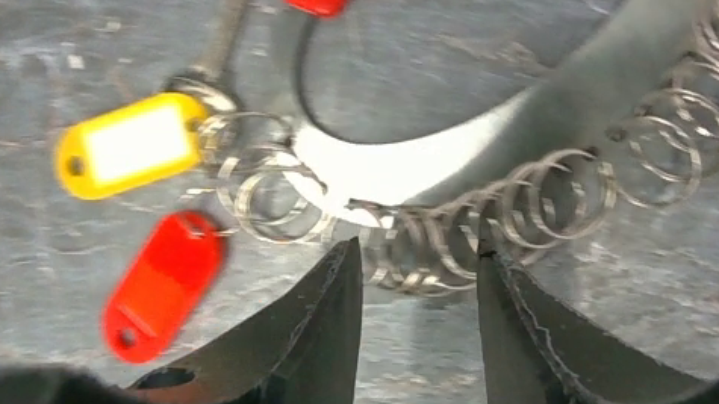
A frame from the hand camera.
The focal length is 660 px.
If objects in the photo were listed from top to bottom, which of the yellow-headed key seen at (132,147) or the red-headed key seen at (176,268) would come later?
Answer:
The red-headed key.
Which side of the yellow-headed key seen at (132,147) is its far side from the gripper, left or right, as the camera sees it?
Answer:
Left.
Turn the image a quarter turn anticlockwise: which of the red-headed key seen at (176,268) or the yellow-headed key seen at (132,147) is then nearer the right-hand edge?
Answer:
The red-headed key.
